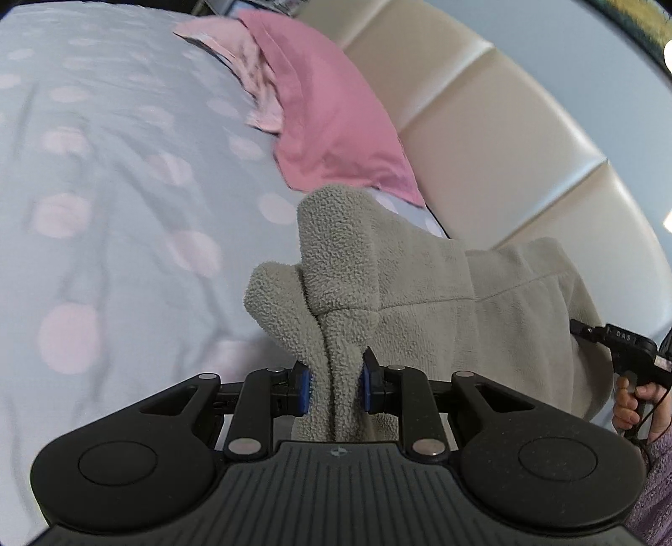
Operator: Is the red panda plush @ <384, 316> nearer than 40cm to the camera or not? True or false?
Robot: red panda plush not found
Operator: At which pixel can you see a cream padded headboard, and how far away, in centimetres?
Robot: <504, 126>, 69cm
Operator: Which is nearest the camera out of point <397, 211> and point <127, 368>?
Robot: point <127, 368>
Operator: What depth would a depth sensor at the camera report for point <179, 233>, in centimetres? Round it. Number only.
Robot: 34
